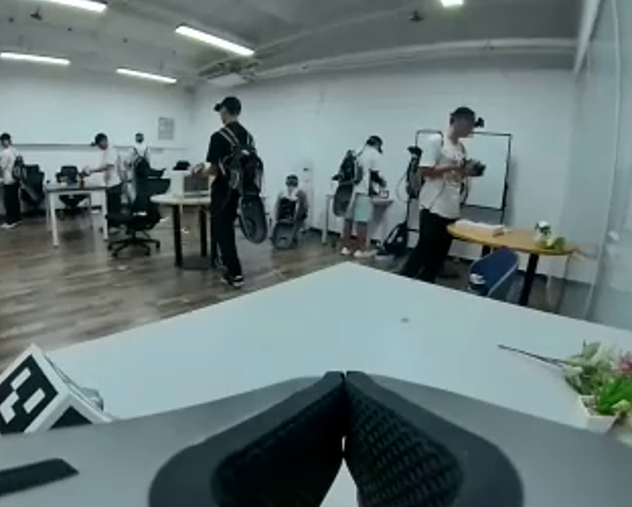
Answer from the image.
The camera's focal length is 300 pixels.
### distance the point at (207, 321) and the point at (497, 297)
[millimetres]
around 1104 millimetres

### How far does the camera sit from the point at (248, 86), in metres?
around 5.833 metres

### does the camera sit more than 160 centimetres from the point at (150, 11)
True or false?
true

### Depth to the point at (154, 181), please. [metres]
around 3.687 metres

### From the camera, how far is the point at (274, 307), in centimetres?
around 78.6 centimetres

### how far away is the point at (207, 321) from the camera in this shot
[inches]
around 27.4 inches

